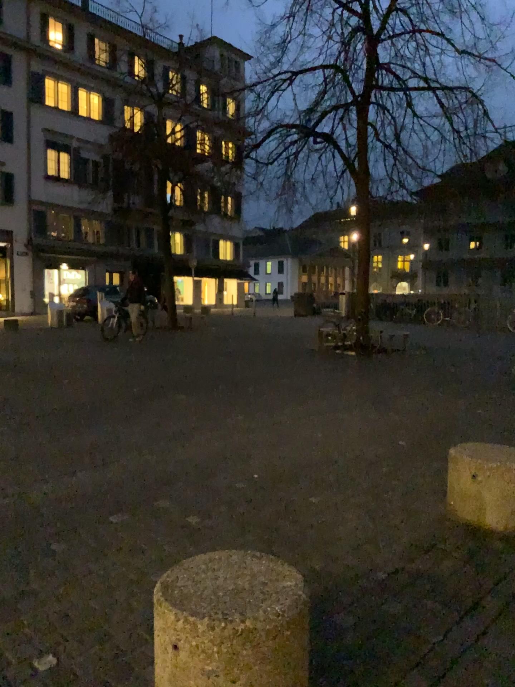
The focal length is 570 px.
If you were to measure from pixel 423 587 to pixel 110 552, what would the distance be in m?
1.55

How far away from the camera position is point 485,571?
283cm

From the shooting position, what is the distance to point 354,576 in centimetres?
276

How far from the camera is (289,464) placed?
14.9ft

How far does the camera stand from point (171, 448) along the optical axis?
16.2 ft

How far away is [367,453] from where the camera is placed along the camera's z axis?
486cm

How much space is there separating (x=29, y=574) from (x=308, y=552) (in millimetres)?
1379

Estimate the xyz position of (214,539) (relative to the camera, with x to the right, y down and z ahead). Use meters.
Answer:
(-0.23, 1.11, 3.11)

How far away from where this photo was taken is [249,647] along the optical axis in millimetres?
1638

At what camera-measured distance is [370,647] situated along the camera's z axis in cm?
221

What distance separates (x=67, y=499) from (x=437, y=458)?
2.91 m

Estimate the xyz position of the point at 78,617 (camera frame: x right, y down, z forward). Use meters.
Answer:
(-0.73, 1.15, 2.33)

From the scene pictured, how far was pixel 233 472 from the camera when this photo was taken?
4.32m

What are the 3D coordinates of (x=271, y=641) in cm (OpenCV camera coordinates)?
(4, 89, 167)

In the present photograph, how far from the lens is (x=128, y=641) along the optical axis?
218cm
